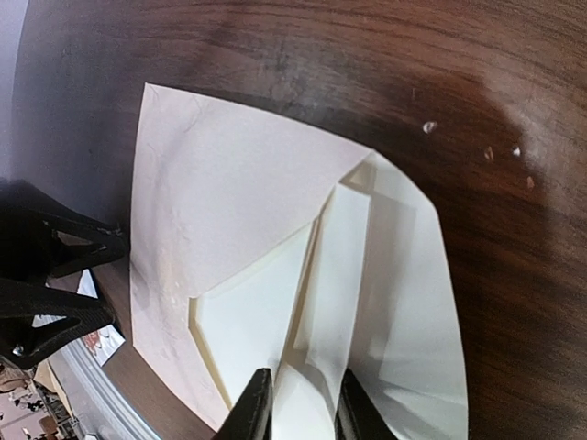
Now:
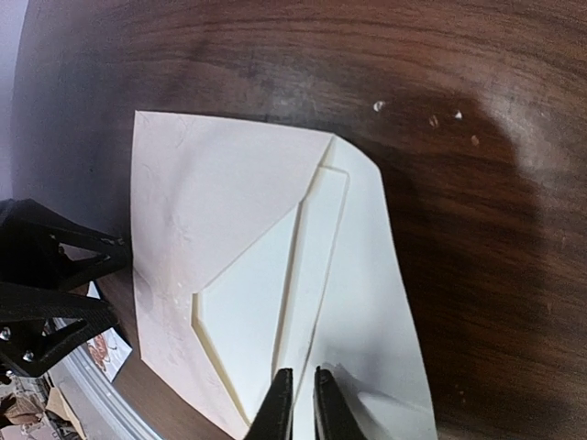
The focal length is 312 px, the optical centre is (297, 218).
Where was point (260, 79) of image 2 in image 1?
[289, 75]
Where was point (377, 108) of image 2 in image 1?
[427, 129]
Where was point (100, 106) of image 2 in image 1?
[104, 84]
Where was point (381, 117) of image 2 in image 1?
[430, 140]
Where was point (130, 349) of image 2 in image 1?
[123, 340]
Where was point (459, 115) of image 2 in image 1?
[517, 152]
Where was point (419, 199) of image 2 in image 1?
[461, 238]
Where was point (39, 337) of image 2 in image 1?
[30, 329]
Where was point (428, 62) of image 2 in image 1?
[491, 86]
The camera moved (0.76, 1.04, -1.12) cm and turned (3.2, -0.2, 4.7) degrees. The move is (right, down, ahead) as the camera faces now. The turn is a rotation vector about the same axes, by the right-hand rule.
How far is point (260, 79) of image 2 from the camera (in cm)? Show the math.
Match in image 1: (289, 75)
Lens distortion: too large to triangulate
Depth ≈ 9.8 cm
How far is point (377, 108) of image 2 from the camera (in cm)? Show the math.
Match in image 1: (427, 129)
Lens distortion: too large to triangulate
Depth ≈ 8.0 cm
